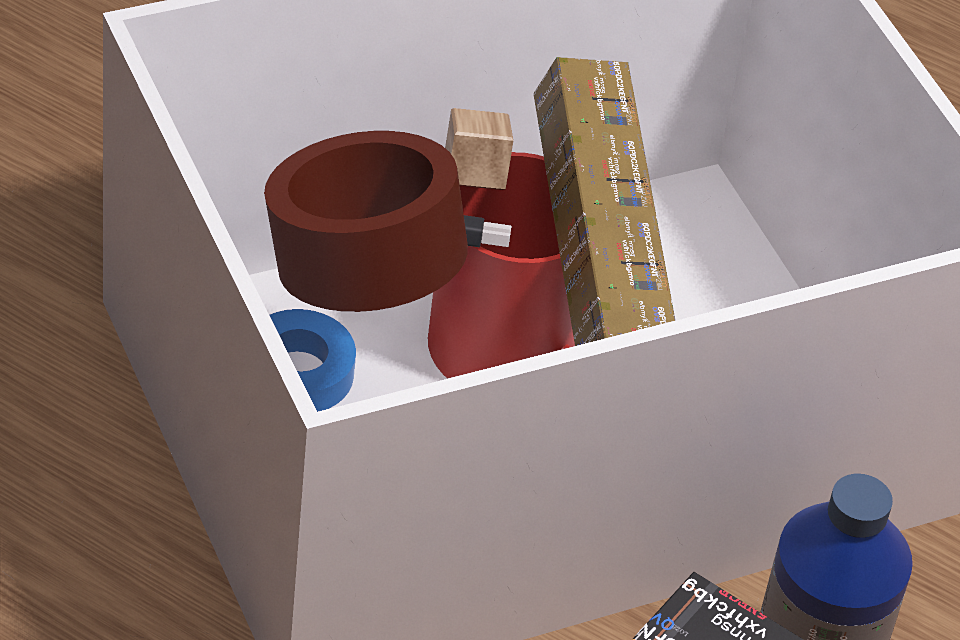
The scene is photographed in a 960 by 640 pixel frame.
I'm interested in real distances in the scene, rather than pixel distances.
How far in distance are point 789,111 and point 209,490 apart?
41.3 cm

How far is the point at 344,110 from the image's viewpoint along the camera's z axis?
1.653m

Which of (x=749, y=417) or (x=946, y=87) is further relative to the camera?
(x=946, y=87)

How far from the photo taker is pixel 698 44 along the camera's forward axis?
5.688 feet

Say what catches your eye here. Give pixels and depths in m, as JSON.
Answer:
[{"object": "box", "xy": [601, 199], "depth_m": 1.574}]

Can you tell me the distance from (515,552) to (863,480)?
18.0 cm

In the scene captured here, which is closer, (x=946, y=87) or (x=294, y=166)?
(x=294, y=166)

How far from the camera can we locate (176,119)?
1606mm

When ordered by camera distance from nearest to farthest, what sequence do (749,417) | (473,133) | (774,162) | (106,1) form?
(749,417) < (473,133) < (774,162) < (106,1)

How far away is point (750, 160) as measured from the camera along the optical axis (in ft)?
5.831

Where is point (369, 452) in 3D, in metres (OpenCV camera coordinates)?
(-0.052, 0.062, 1.391)

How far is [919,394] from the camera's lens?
1546 millimetres

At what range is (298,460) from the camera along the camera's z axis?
1.386m

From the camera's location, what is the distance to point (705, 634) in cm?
129.8

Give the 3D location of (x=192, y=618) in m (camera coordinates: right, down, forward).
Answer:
(-0.151, 0.156, 1.553)

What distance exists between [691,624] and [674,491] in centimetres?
22.3

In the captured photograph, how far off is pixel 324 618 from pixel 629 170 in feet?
0.986

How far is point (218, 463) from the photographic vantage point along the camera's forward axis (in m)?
1.532
